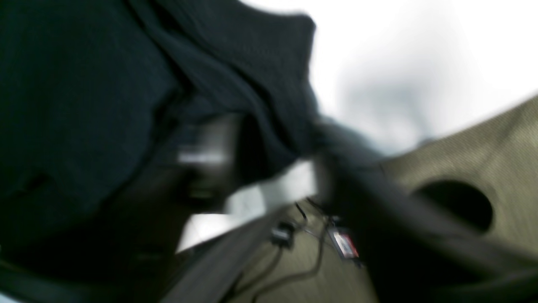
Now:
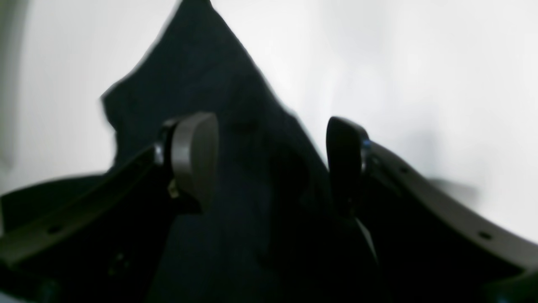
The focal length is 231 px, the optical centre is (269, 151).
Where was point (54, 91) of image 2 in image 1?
out of view
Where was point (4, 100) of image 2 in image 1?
out of view
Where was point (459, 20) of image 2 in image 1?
out of view
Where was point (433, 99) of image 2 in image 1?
out of view
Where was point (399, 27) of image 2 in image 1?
out of view
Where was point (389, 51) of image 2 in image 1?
out of view
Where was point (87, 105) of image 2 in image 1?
out of view
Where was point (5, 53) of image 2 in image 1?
out of view
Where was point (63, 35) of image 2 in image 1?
out of view
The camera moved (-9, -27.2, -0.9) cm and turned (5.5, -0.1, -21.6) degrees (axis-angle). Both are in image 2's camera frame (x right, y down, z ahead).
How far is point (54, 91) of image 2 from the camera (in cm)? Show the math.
In image 1: out of view, so can't triangulate
Depth by eye ~ 34.4 cm
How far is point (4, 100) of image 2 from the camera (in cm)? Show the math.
In image 1: out of view, so can't triangulate
Depth by eye ~ 42.7 cm
